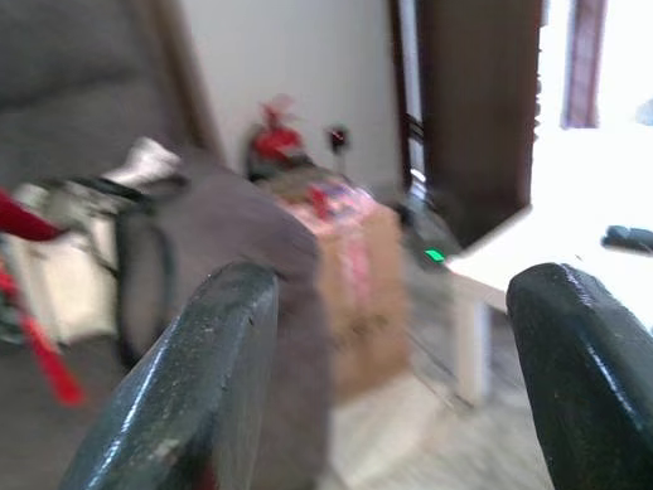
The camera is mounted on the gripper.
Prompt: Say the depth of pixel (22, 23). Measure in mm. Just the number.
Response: 931

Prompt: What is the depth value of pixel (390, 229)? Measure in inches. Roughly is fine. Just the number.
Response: 40

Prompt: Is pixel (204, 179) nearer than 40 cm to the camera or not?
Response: No

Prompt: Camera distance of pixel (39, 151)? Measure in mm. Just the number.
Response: 937

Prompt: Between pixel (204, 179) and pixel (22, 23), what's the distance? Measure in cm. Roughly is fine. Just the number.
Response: 43

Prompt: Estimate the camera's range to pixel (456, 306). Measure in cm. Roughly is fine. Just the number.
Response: 95

